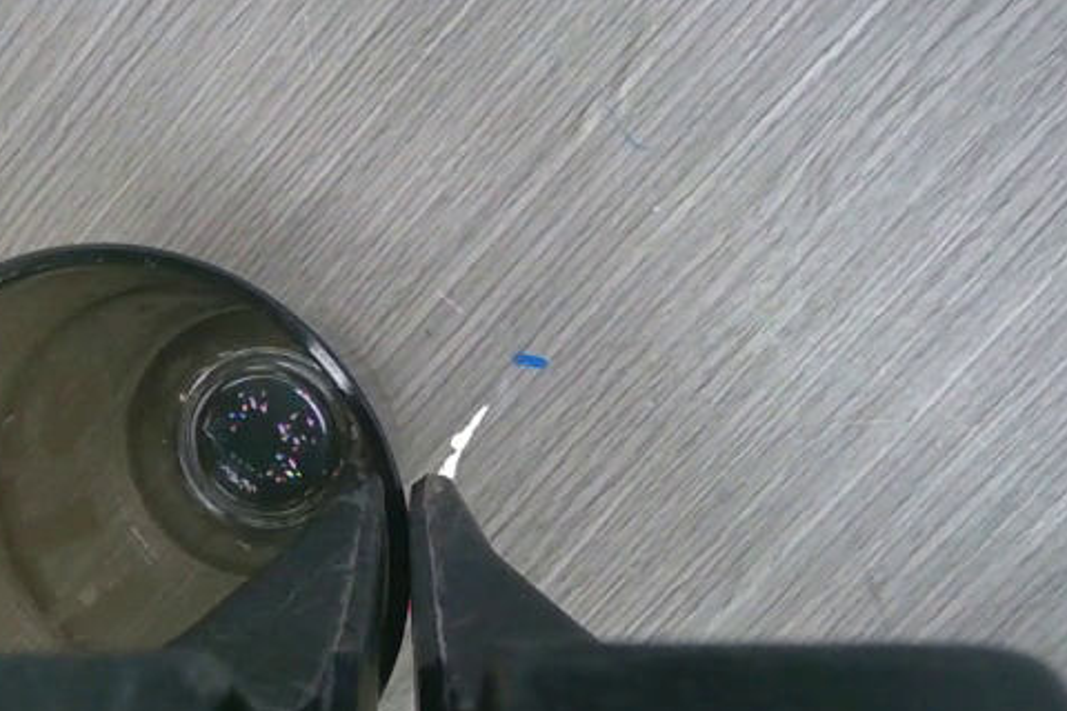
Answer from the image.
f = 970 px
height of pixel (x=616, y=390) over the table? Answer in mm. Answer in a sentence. Pixel (x=616, y=390) is 0 mm above the table.
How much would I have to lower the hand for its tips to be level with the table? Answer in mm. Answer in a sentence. To bring its tips level with the table, the hand must descend 79 mm.
